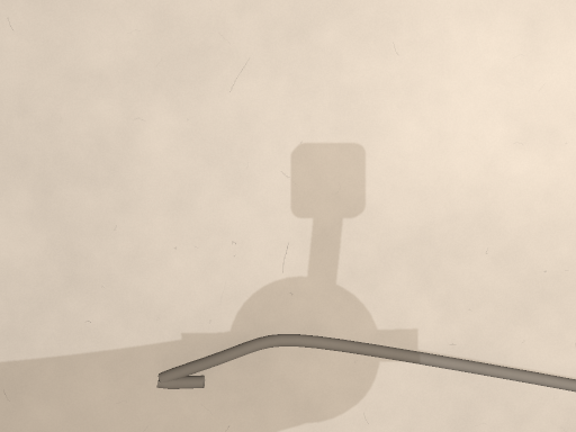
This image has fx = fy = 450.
Measured from the camera, point (x=114, y=429) is 0.250 m away.
Straight-line distance, point (x=312, y=273) to point (x=451, y=353): 0.089 m.
Relative to the camera, point (x=451, y=75) sits at a depth of 0.234 m.
Taking depth into account, point (x=114, y=429) and point (x=451, y=75) are 0.267 m apart.
